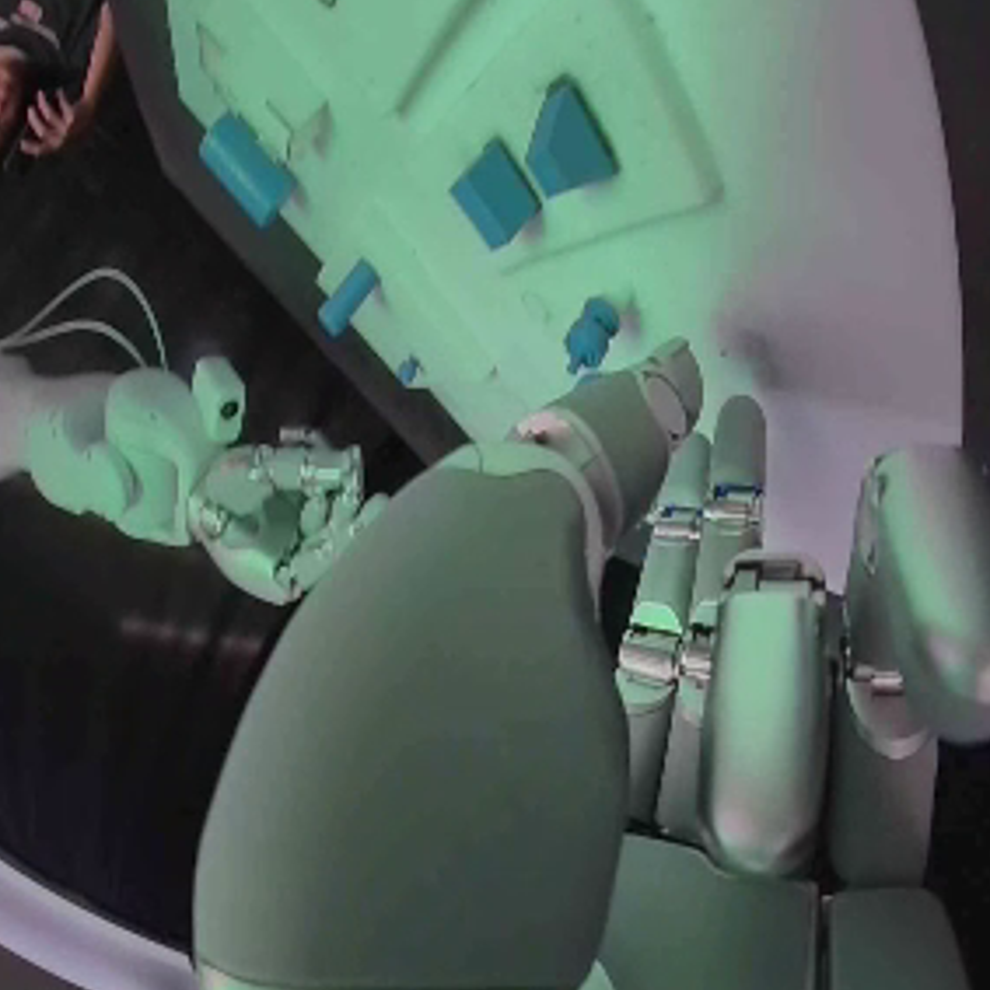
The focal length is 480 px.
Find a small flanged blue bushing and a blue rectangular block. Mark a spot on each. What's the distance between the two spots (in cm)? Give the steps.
Small flanged blue bushing: at (495, 194), depth ≈ 12.2 cm
Blue rectangular block: at (232, 152), depth ≈ 20.0 cm
Gap in the image plane ≈ 20.2 cm
Depth gap = 20.0 - 12.2 = 7.8 cm
Total distance = sqrt(gap in the image plane^2 + depth gap^2) = sqrt(20.2^2 + 7.8^2) = 21.7 cm
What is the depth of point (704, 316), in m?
0.135
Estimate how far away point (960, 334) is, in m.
0.080
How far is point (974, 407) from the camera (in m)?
0.089
